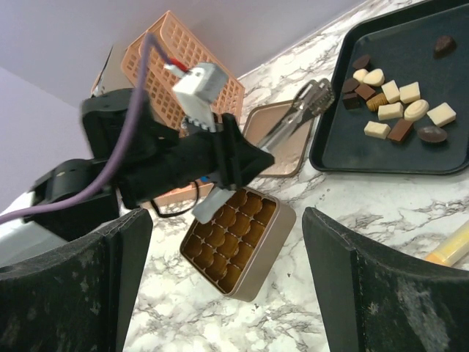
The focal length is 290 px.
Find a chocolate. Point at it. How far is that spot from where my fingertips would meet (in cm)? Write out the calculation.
Where the fingertips would meet: at (225, 215), depth ≈ 14.9 cm
Chocolate: at (401, 130), depth ≈ 43.6 cm
Ahead = object depth − fingertip depth = 43.6 − 14.9 = 28.7 cm
Right of the fingertips ≈ 25.8 cm
Down from the fingertips ≈ -9.3 cm
Total distance = √(ahead² + right² + down²) = √(28.7² + 25.8² + (-9.3)²) = 39.7 cm
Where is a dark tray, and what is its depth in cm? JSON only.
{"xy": [399, 38], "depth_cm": 53.5}
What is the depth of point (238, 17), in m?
0.699
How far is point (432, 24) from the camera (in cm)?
50.1
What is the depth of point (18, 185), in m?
0.804
